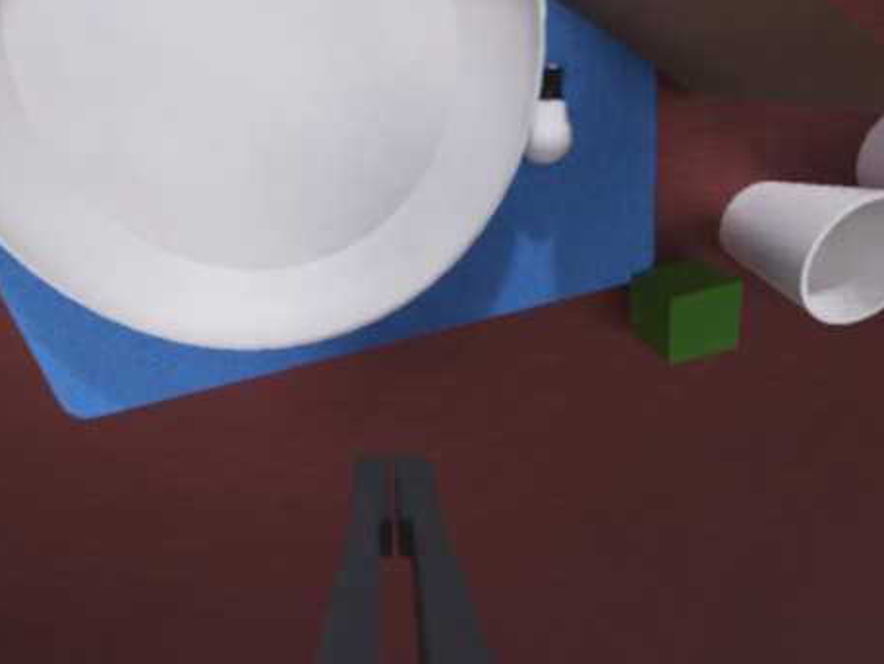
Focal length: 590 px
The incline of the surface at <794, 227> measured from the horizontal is 82 deg.
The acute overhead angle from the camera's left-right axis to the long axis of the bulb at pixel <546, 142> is 89 deg.
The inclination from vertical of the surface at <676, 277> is 0 deg.
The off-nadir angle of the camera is 29 deg.
